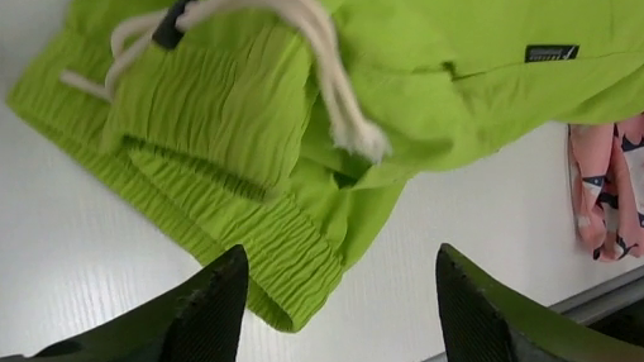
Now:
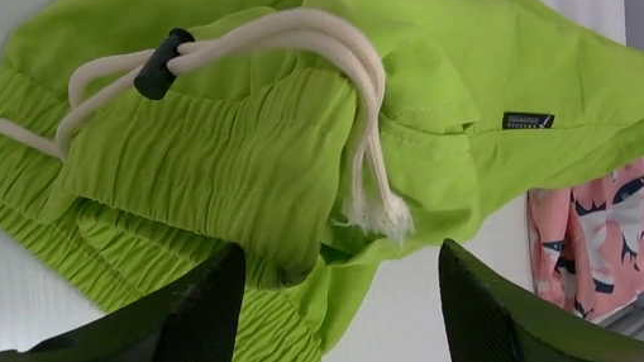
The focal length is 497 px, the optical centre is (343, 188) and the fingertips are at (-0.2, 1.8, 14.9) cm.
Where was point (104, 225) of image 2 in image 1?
[150, 156]
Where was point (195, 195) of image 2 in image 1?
[208, 131]
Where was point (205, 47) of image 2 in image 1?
[198, 7]
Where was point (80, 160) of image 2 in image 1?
[122, 104]
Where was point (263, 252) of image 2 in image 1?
[235, 171]
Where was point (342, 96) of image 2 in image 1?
[294, 47]
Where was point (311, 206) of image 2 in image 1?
[270, 137]
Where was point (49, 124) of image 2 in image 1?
[103, 73]
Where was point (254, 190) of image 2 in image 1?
[230, 125]
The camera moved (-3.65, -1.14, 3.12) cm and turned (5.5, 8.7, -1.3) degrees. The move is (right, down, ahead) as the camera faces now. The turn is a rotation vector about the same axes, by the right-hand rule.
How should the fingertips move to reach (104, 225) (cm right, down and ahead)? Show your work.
In image 1: (150, 156)
Lens distortion: small
With the camera's turn undone = (150, 156) rotated by (-5.5, -8.7, 1.3) degrees = (58, 198)
Disparity in x = 58 - 104 = -46 px
Pixels from centre = 58 - 343 = -285 px
Depth = (focal length * move right - pixels from centre * move ahead) / disparity = (497 * (-3.65) - (-285) * 3.12) / (-46) = (-1814.05 - (-889.2)) / (-46) = -924.85 / (-46) = 20.1 cm
Right of the camera = (x - centre x) * depth / focal length = (104 - 343) * 20.1 / 497 = -9.7 cm
Down from the camera = (y - centre y) * depth / focal length = (225 - 188) * 20.1 / 497 = 1.5 cm
From the fingertips = (right, down, depth) - fingertips = (-9.7, 1.5, 20.1) - (-0.2, 1.8, 14.9) = (-9.5, -0.3, 5.2) cm
If I closed now, would that point be between the fingertips? no
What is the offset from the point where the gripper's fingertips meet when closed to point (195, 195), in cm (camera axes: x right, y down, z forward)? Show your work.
In image 1: (208, 131)
Lens distortion: small
With the camera's turn undone = (208, 131) rotated by (-5.5, -8.7, 1.3) degrees = (125, 173)
Disparity in x = 125 - 195 = -70 px
Pixels from centre = 125 - 343 = -218 px
Depth = (focal length * move right - pixels from centre * move ahead) / disparity = (497 * (-3.65) - (-218) * 3.12) / (-70) = (-1814.05 - (-680.16)) / (-70) = -1133.89 / (-70) = 16.2 cm
Right of the camera = (x - centre x) * depth / focal length = (195 - 343) * 16.2 / 497 = -4.8 cm
Down from the camera = (y - centre y) * depth / focal length = (195 - 188) * 16.2 / 497 = 0.2 cm
From the fingertips = (right, down, depth) - fingertips = (-4.8, 0.2, 16.2) - (-0.2, 1.8, 14.9) = (-4.6, -1.6, 1.3) cm
If I closed now, would that point be between the fingertips? no
